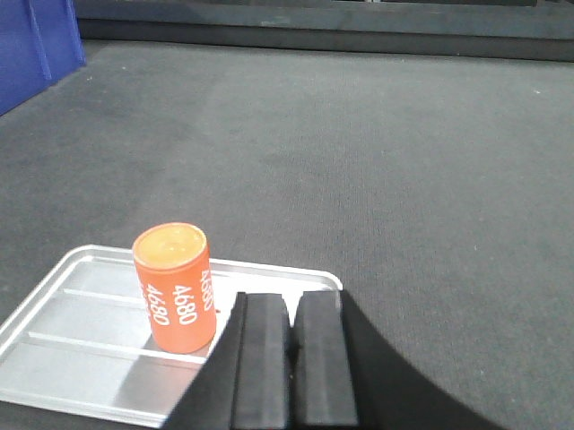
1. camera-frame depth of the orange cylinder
10.7 inches
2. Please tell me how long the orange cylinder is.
3.6 inches
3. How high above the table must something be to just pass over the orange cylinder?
3.3 inches
